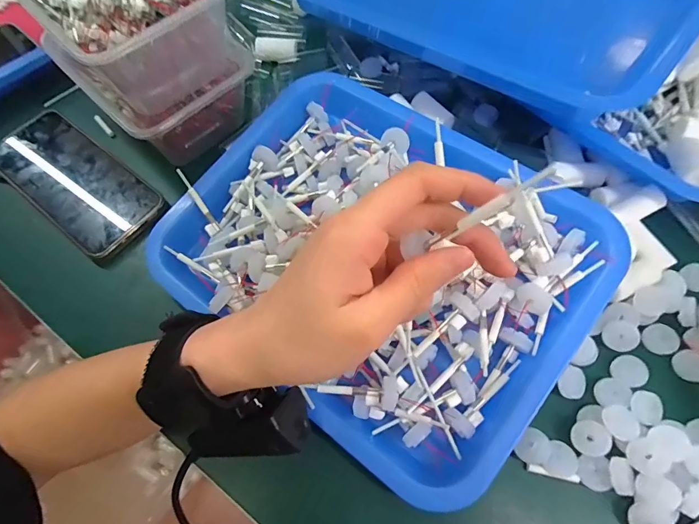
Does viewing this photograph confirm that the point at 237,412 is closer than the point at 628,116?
Yes

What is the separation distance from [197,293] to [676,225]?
1.205 feet

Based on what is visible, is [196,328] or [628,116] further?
[628,116]

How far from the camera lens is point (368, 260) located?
0.537 ft

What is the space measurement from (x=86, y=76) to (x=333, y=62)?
0.222 m

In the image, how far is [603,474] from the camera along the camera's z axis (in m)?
0.248

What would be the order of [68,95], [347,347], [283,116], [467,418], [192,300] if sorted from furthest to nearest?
[68,95], [283,116], [192,300], [467,418], [347,347]

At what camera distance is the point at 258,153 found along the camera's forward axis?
31.7cm

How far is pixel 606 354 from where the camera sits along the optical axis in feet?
0.929

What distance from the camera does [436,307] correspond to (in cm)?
27.2

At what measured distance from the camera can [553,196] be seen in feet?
0.906

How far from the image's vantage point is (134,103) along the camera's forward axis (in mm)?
301

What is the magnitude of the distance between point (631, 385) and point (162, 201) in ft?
1.238

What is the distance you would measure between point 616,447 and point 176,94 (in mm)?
400

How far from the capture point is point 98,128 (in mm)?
373

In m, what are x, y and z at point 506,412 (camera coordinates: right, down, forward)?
(0.095, 0.092, 0.241)

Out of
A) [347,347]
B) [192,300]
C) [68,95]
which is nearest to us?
[347,347]

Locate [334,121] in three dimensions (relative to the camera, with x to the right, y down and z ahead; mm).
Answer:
(-14, -122, 351)

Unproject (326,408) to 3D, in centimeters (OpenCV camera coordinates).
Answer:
(-1.5, 9.4, 24.7)

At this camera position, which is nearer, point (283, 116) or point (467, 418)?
point (467, 418)

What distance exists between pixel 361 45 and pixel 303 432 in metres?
0.370

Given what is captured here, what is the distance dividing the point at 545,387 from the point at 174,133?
362 mm

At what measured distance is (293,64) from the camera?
1.321ft
